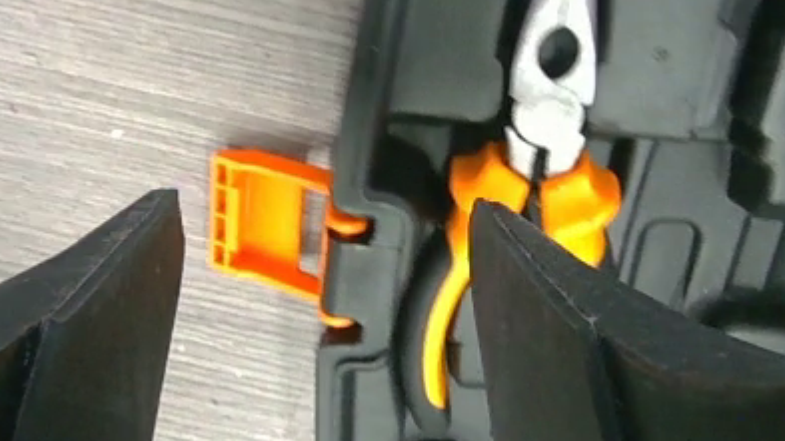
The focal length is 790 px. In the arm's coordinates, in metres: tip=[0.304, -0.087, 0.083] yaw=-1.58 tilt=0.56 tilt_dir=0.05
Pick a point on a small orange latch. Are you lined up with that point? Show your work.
Small orange latch: pixel (260, 192)
Spot straight below the gripper: (330, 143)
Error right in the picture ≈ -0.021 m
Error up in the picture ≈ -0.027 m
Picture right, in the arm's axes = (cos(yaw), sin(yaw)) = (cos(-1.58), sin(-1.58)) = (-0.009, -1.000)
Picture up, in the arm's axes = (-sin(yaw), cos(yaw)) = (1.000, -0.009)
Move = error right × picture right + error up × picture up = -0.021 × (-0.009, -1.000) + (-0.027) × (1.000, -0.009) = (-0.027, 0.021) m
Target = tip + move = (0.304, -0.087) + (-0.027, 0.021) = (0.277, -0.066) m
Distance to move = √((-0.027)² + 0.021²) = 0.034 m
Lined up (within 0.02 m)? 0.034 ≥ 0.02, so no
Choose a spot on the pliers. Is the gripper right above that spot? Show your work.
Pliers: pixel (540, 152)
Spot straight below the gripper: (330, 143)
Error right in the picture ≈ 0.049 m
Error up in the picture ≈ -0.002 m
Picture right, in the arm's axes = (cos(yaw), sin(yaw)) = (cos(-1.58), sin(-1.58)) = (-0.009, -1.000)
Picture up, in the arm's axes = (-sin(yaw), cos(yaw)) = (1.000, -0.009)
Move = error right × picture right + error up × picture up = 0.049 × (-0.009, -1.000) + (-0.002) × (1.000, -0.009) = (-0.002, -0.049) m
Target = tip + move = (0.304, -0.087) + (-0.002, -0.049) = (0.302, -0.136) m
Distance to move = √((-0.002)² + (-0.049)²) = 0.049 m
Lined up (within 0.02 m)? 0.049 ≥ 0.02, so no
